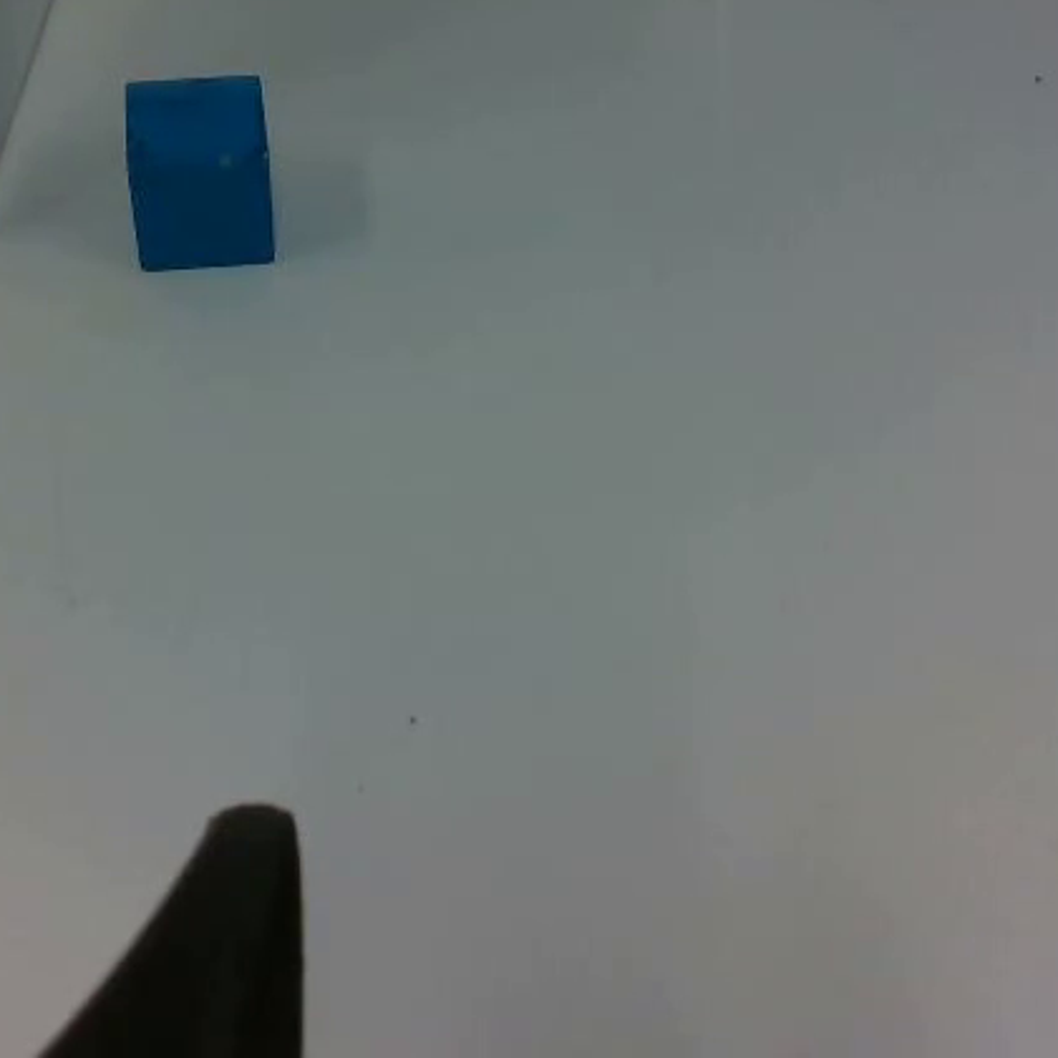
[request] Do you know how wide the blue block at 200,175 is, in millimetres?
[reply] 47 millimetres
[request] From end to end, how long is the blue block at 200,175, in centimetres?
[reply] close to 6.6 centimetres
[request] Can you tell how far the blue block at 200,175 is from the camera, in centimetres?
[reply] Its depth is about 52.8 centimetres.
